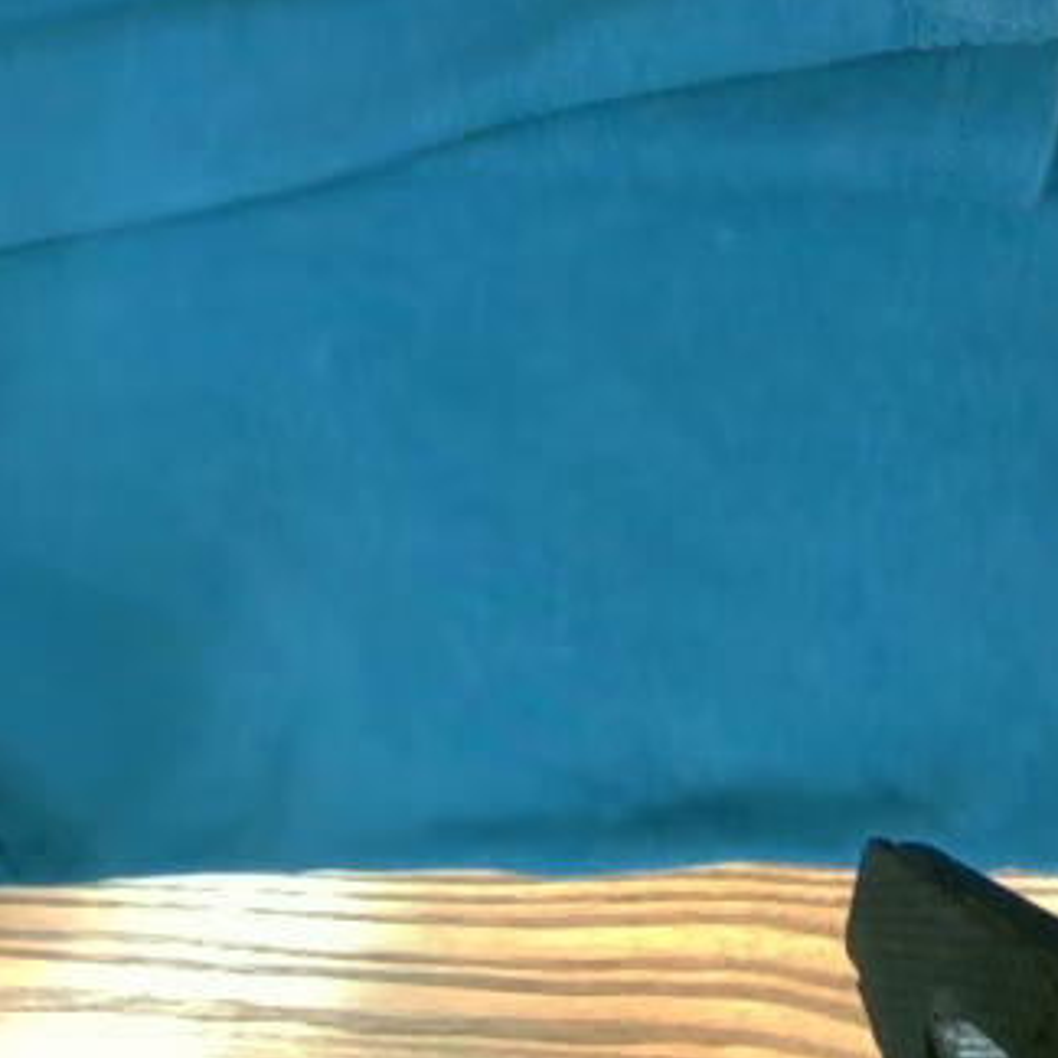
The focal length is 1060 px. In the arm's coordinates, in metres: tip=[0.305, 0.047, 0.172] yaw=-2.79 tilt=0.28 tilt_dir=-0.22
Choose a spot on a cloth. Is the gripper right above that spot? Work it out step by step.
Cloth: pixel (269, 390)
Where the gripper would land: (575, 442)
Offset right in the picture ≈ -0.082 m
Offset up in the picture ≈ 0.010 m
Picture right, in the arm's axes = (cos(yaw), sin(yaw)) = (cos(-2.79), sin(-2.79)) = (-0.939, -0.344)
Picture up, in the arm's axes = (-sin(yaw), cos(yaw)) = (0.344, -0.939)
Move = offset right × picture right + offset up × picture up = -0.082 × (-0.939, -0.344) + 0.010 × (0.344, -0.939) = (0.080, 0.019) m
New position = tip + move = (0.305, 0.047) + (0.080, 0.019) = (0.385, 0.066) m
Length of the move = √(0.080² + 0.019²) = 0.082 m
Lined up (within 0.02 m)? 0.082 ≥ 0.02, so no
